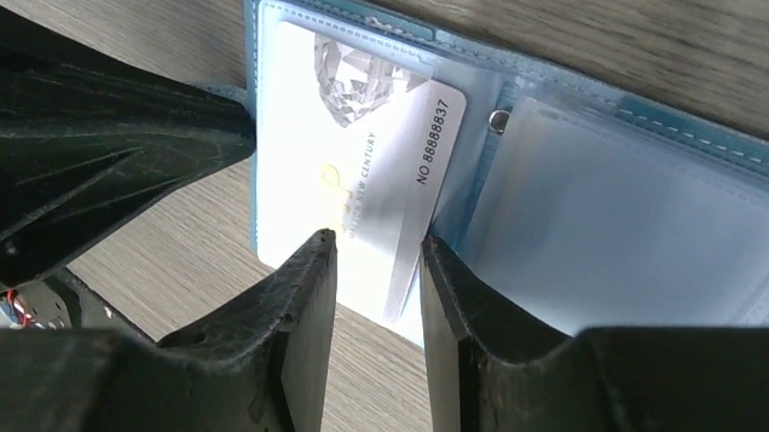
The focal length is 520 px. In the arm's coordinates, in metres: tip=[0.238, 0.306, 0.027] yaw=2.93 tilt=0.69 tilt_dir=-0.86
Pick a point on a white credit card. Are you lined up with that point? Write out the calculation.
White credit card: at (353, 155)
Spot straight below the gripper: (387, 237)
Offset right in the image ≈ -0.010 m
Offset up in the image ≈ 0.024 m
Image right, in the arm's axes = (cos(yaw), sin(yaw)) = (cos(2.93), sin(2.93)) = (-0.978, 0.210)
Image up, in the arm's axes = (-sin(yaw), cos(yaw)) = (-0.210, -0.978)
Move = offset right * image right + offset up * image up = -0.010 * (-0.978, 0.210) + 0.024 * (-0.210, -0.978) = (0.005, -0.026) m
New position = tip + move = (0.238, 0.306) + (0.005, -0.026) = (0.243, 0.280) m
Distance to move = sqrt(0.005^2 + (-0.026)^2) = 0.026 m
Lined up (within 0.02 m)? 0.026 >= 0.02, so no
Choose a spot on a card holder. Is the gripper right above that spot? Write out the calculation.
Card holder: at (631, 216)
Spot straight below the gripper: (387, 237)
Offset right in the image ≈ 0.062 m
Offset up in the image ≈ 0.027 m
Image right, in the arm's axes = (cos(yaw), sin(yaw)) = (cos(2.93), sin(2.93)) = (-0.978, 0.210)
Image up, in the arm's axes = (-sin(yaw), cos(yaw)) = (-0.210, -0.978)
Move = offset right * image right + offset up * image up = 0.062 * (-0.978, 0.210) + 0.027 * (-0.210, -0.978) = (-0.066, -0.013) m
New position = tip + move = (0.238, 0.306) + (-0.066, -0.013) = (0.172, 0.293) m
Distance to move = sqrt((-0.066)^2 + (-0.013)^2) = 0.067 m
Lined up (within 0.02 m)? 0.067 >= 0.02, so no
